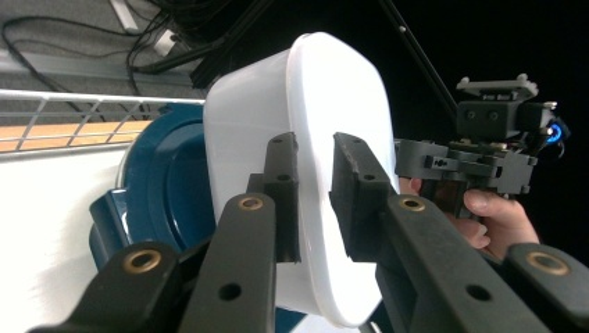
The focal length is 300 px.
(1) What depth does the camera see the surface at <45, 181> at? [mm] No need to be exact.
Solution: approximately 176 mm
(2) Range to the surface at <542, 52>? [mm] No need to be exact.
Solution: approximately 959 mm
(3) Give an estimate of the distance between the surface at <385, 197> and the surface at <542, 52>. [mm] No need to be exact.
Solution: approximately 1228 mm
(4) Which is farther out, the surface at <78, 71> or the surface at <153, 43>?
Solution: the surface at <153, 43>
(5) What depth would a depth sensor at the camera report for the surface at <385, 197>? [mm] No need to be exact.
Solution: approximately 80 mm
(6) How far away does the surface at <363, 175> sit from the point where this was shot? [mm] No need to be exact.
Solution: approximately 82 mm
(7) Next, the distance between the surface at <389, 27> and the surface at <363, 175>. [mm] No need to be exact.
Solution: approximately 1300 mm
